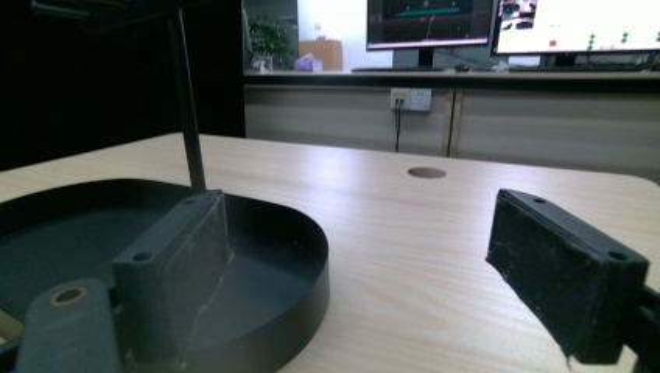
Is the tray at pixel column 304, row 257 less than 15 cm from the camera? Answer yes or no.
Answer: no
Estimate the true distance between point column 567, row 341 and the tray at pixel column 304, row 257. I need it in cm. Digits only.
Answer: 19
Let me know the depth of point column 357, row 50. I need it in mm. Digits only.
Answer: 2042
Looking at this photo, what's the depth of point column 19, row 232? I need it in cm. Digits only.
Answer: 29
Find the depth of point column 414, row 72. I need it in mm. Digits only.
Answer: 1398
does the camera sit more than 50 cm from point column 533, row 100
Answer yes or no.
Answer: yes
